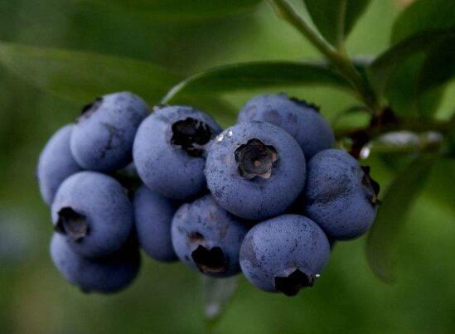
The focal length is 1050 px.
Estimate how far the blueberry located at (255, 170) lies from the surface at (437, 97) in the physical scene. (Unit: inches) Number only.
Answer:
2.8
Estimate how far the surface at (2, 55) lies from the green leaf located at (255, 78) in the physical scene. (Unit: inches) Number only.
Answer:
1.8
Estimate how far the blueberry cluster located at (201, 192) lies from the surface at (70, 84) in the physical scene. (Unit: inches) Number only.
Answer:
1.7
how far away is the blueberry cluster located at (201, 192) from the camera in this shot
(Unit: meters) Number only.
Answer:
0.165
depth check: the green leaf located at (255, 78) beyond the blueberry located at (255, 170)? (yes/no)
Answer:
Yes.
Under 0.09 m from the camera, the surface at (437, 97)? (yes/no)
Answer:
No.
